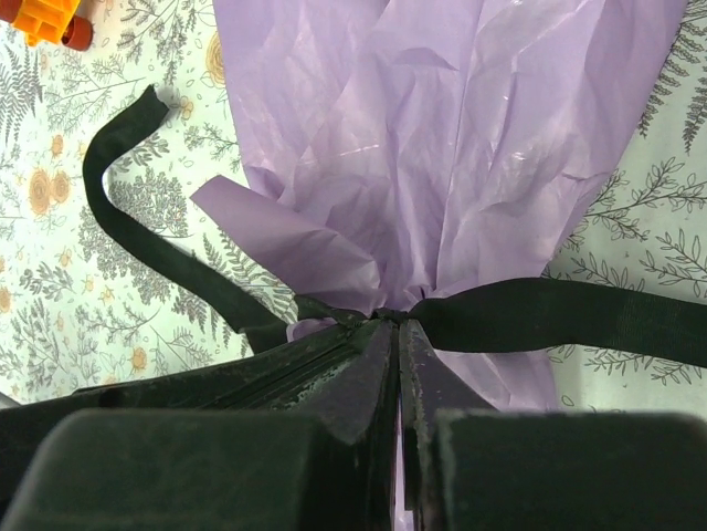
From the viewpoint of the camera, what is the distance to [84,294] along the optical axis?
45.5 centimetres

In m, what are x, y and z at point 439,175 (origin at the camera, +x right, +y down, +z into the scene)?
(0.036, -0.037, 0.195)

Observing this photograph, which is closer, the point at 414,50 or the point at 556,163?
the point at 556,163

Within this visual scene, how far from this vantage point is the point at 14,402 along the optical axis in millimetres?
554

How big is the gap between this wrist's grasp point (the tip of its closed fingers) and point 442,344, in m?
0.032

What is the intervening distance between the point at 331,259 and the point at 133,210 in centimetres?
27.3

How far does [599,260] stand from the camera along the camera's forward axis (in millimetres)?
202

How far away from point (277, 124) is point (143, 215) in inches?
7.91

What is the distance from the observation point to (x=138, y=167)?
0.399m

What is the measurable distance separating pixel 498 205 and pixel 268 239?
3.56 inches

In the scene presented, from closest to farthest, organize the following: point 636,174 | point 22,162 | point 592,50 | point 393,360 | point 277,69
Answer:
point 393,360 < point 592,50 < point 636,174 < point 277,69 < point 22,162

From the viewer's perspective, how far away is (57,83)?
466 mm

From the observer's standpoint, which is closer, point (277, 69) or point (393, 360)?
point (393, 360)

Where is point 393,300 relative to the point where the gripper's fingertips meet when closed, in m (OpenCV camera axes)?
(0.002, -0.006, 0.046)

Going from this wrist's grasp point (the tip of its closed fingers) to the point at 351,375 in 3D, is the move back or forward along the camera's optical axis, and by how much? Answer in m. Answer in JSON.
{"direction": "back", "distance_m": 0.050}

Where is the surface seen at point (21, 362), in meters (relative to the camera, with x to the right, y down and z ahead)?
(-0.347, 0.102, 0.536)

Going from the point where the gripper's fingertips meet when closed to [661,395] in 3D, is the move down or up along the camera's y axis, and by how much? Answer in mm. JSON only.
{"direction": "down", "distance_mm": 35}

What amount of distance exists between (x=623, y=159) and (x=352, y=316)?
0.135 metres

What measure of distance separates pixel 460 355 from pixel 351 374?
9.7 cm

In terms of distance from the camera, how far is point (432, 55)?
19.4 cm

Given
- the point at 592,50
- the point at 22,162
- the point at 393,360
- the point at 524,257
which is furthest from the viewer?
the point at 22,162

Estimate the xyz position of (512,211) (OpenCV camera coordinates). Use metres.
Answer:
(0.058, -0.019, 0.168)

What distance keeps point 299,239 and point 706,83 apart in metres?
0.174

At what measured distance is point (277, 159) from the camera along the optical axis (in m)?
0.243

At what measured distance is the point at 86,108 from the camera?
0.439 m

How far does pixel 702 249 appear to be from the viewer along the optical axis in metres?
0.179

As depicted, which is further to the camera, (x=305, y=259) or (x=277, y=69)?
(x=277, y=69)
